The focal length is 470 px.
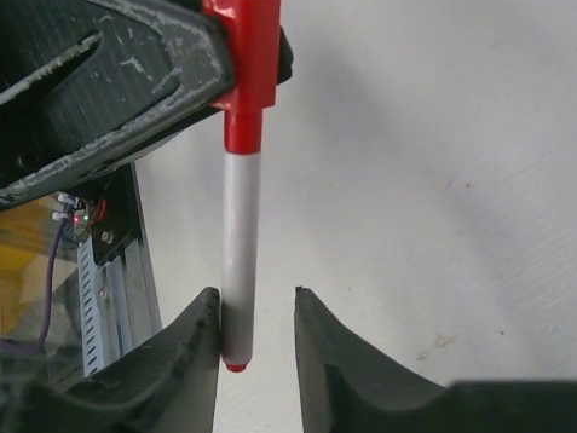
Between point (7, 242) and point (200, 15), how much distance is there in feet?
2.382

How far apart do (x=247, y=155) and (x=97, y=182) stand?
427 millimetres

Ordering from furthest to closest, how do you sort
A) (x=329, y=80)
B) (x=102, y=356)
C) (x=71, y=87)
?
(x=102, y=356) > (x=329, y=80) > (x=71, y=87)

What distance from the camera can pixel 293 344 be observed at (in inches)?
11.43

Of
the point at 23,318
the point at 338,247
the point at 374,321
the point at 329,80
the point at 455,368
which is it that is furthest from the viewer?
the point at 23,318

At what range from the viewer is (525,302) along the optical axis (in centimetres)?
21.7

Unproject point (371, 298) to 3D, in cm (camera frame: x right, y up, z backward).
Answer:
(4.7, -4.6, -26.6)

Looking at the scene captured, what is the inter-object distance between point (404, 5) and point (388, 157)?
0.107 metres

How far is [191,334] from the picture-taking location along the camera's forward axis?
99mm

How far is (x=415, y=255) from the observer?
258mm

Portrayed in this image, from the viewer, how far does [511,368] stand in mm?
212

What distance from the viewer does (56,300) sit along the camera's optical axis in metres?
0.526

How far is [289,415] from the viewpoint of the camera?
0.906 ft

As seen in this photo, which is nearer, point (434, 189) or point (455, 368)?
point (455, 368)

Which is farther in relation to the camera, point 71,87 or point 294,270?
point 294,270

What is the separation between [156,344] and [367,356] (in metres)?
0.042

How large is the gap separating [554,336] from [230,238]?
0.531 feet

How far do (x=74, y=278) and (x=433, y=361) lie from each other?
16.42 inches

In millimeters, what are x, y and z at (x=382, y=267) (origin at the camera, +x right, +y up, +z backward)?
(53, -29, -268)

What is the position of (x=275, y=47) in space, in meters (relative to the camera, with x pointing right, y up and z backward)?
(-0.003, 0.035, -0.101)

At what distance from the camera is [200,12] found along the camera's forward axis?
0.106m

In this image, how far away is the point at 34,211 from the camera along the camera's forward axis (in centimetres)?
65.5
